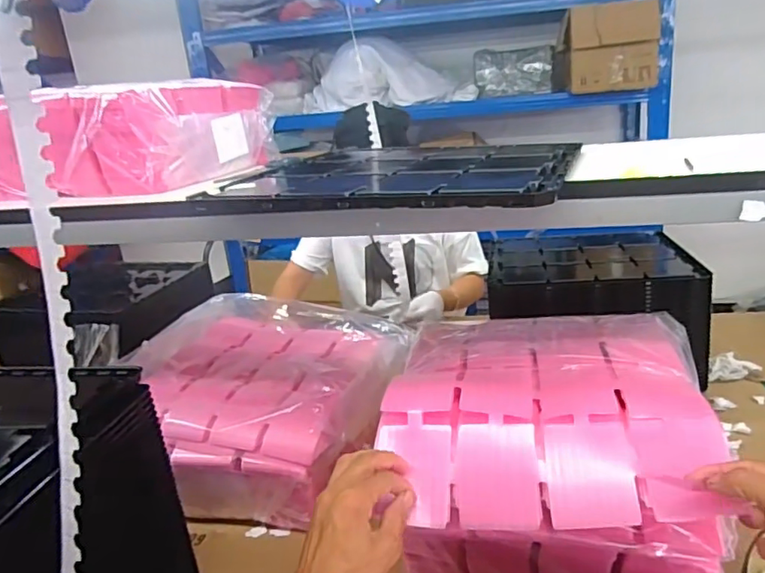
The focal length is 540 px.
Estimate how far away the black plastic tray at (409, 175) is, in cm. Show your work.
Edges: (199, 195), (560, 187)
Actual size: about 40.6 cm
Size in pixels = sqrt((560 - 199)^2 + (195 - 187)^2) = 361 px
Distance from the camera = focal length * actual size / size in pixels = 540 * 40.6 / 361 = 60.7 cm
